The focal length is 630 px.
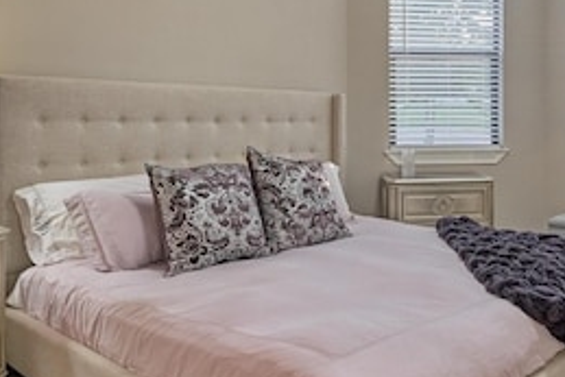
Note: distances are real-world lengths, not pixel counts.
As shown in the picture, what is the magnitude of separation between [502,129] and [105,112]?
9.54ft

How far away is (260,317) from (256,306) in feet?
0.34

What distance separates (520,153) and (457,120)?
22.1 inches

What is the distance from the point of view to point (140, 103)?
11.1 feet

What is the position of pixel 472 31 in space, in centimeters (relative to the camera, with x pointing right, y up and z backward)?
(147, 121, -459)

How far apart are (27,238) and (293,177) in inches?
47.1

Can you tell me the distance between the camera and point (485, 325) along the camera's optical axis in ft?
6.23

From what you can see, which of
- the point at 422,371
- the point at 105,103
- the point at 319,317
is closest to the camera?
the point at 422,371

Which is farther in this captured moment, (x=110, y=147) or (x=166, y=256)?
(x=110, y=147)

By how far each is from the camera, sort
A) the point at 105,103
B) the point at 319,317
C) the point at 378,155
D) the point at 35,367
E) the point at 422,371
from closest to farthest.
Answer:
the point at 422,371 < the point at 319,317 < the point at 35,367 < the point at 105,103 < the point at 378,155

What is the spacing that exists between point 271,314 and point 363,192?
107 inches

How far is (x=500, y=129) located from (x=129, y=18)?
2803 mm

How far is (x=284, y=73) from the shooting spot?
418 cm

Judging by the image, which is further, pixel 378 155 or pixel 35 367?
pixel 378 155

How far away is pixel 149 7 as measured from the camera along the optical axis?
3498mm

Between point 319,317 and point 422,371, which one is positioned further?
point 319,317

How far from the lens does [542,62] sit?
15.0ft

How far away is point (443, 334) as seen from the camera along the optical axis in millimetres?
1808

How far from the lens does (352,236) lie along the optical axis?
3250mm

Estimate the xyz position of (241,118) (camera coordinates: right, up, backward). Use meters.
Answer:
(-0.22, 0.42, -3.78)

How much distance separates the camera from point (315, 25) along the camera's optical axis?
14.2 ft

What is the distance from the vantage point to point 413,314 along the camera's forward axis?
6.50 feet

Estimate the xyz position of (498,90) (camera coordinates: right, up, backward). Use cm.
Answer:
(168, 76, -462)
